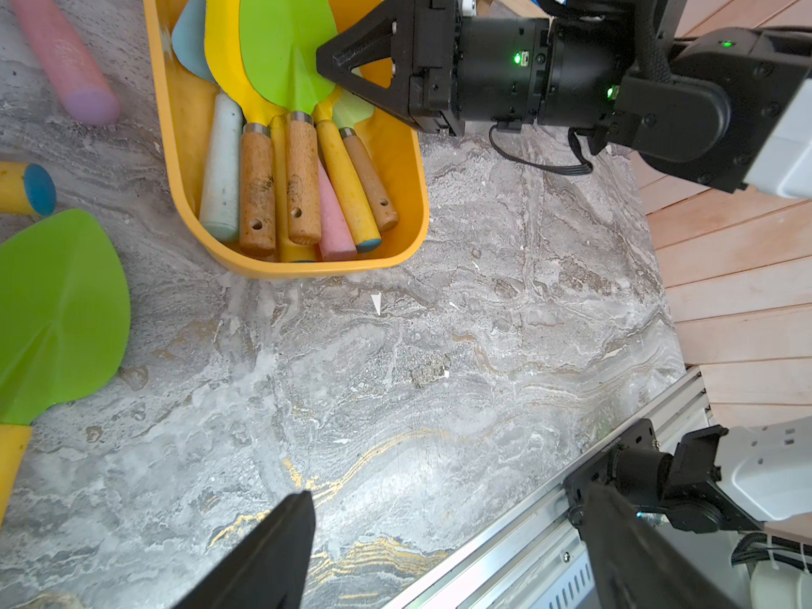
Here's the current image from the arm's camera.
**Hey, is the loose green shovel @ <44, 310> within 50 centimeters of your fingertips right now? Yes or no?**
yes

